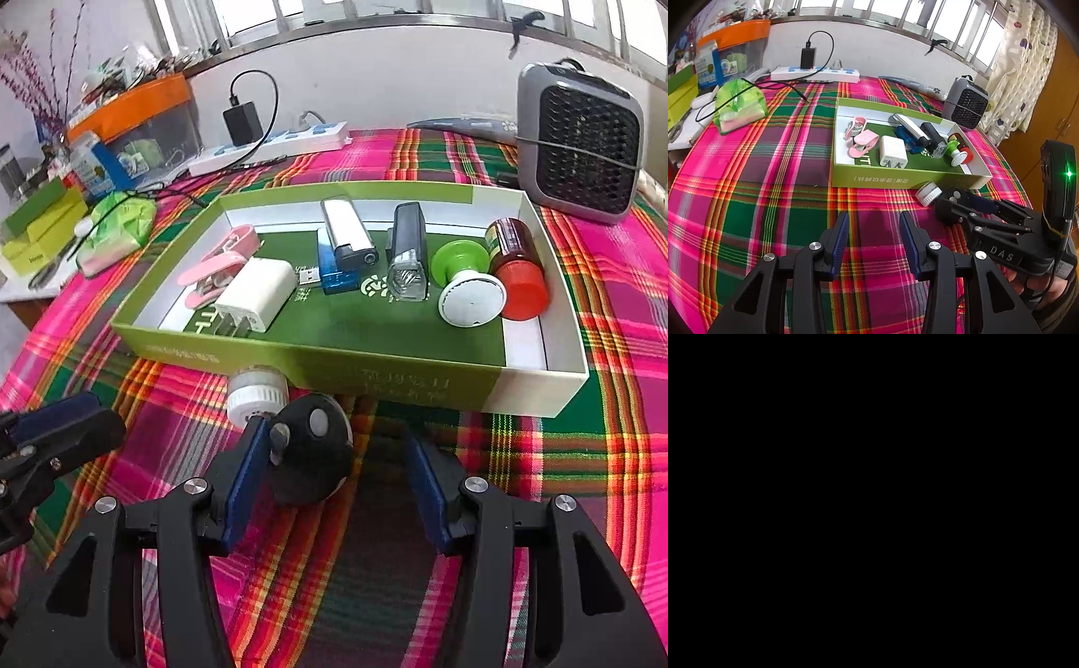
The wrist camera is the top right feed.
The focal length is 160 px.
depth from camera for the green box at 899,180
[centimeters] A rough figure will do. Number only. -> 17
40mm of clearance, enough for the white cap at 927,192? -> yes
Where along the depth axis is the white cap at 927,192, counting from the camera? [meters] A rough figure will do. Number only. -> 0.16
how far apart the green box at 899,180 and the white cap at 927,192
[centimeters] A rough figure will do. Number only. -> 3
